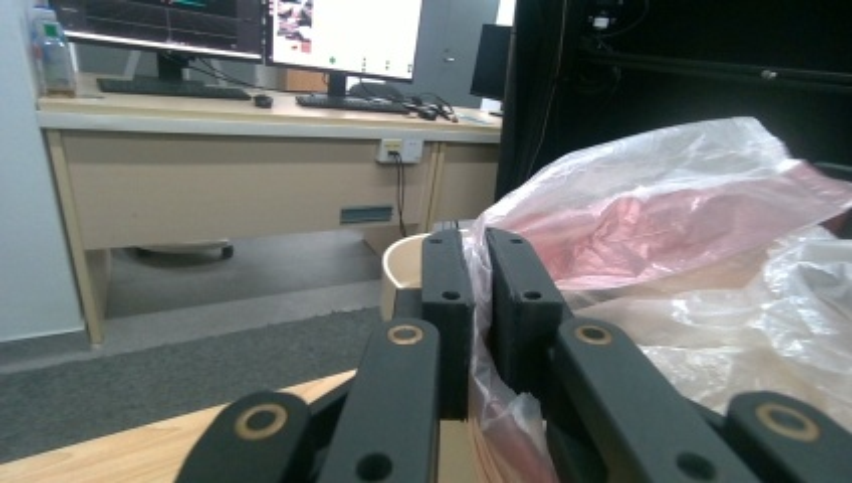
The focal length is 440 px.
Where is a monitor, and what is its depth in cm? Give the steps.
Position in the image: (338, 37)
Edges: (266, 49), (414, 49)
Size in pixels = 414 − 266 = 148 px
True size ≈ 59.0 cm
Depth = focal length × true size ÷ size in pixels = 440 × 59.0 ÷ 148 = 175.4 cm
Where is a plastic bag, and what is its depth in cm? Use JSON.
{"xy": [615, 226], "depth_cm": 16.5}
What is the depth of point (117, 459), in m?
0.394
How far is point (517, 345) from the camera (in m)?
0.080
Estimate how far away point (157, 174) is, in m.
1.243
